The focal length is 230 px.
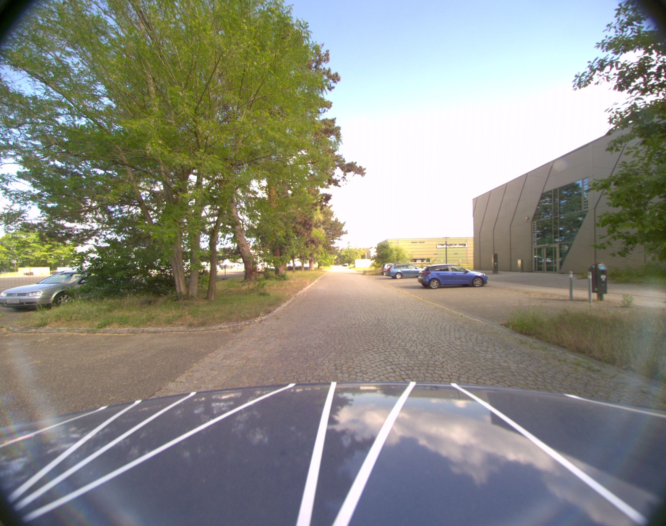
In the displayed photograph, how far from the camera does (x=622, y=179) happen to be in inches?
150

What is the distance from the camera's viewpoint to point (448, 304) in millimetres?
9990

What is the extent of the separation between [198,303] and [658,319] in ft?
44.9

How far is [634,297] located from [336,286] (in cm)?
1443

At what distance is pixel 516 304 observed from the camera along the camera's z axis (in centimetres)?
920

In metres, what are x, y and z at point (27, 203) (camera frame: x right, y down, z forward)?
(-8.66, -1.74, 6.59)

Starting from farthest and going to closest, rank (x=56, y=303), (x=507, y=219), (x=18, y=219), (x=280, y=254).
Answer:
(x=507, y=219)
(x=280, y=254)
(x=56, y=303)
(x=18, y=219)

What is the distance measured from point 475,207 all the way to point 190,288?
34946mm

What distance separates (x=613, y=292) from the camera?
10.5 metres

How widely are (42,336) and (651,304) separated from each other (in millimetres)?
18209

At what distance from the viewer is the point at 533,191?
22.5m

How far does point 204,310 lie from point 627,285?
66.3 feet

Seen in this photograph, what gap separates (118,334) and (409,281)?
64.3 feet

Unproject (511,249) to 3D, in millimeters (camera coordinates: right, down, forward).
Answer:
(19317, -1729, 25465)

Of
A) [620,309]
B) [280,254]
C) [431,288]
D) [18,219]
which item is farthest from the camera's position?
[280,254]

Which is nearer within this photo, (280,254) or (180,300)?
(180,300)

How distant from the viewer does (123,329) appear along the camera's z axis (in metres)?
5.87

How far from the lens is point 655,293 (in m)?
9.73

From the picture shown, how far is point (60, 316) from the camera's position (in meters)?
6.51

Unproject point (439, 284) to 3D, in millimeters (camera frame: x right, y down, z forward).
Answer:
(6385, 1153, 14193)

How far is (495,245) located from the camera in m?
28.1

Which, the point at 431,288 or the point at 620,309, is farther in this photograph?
the point at 431,288

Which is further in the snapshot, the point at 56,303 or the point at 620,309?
the point at 56,303
